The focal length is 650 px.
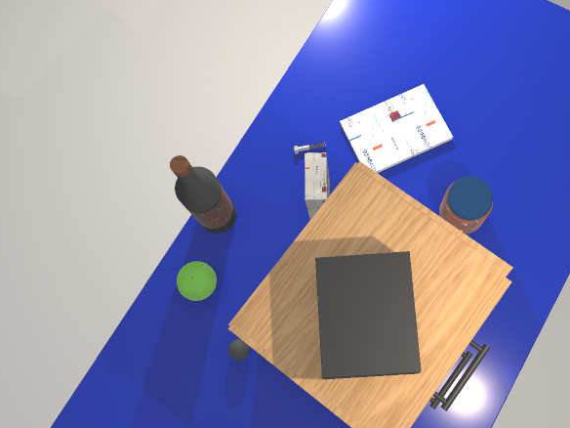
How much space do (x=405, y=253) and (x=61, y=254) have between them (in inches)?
63.56

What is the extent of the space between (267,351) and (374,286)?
183 millimetres

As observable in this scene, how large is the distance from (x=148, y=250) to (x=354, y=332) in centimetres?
143.1

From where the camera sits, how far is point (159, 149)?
2.28 meters

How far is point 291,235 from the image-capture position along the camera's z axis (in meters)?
1.30

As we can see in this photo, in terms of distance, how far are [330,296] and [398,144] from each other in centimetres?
53.4

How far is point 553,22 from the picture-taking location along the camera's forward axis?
1.37m

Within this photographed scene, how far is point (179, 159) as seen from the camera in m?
1.04

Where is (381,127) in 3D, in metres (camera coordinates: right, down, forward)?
(0.198, -0.178, 1.330)

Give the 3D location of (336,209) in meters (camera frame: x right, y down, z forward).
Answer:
(0.077, -0.007, 0.977)

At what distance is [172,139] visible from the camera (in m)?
2.29

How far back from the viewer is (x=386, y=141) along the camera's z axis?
52.00 inches

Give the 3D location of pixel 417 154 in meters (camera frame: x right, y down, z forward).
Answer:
(0.270, -0.121, 1.318)

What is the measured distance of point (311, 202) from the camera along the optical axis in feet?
3.80

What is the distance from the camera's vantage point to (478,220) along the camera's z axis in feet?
3.87

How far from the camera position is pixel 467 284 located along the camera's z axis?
92.6 centimetres
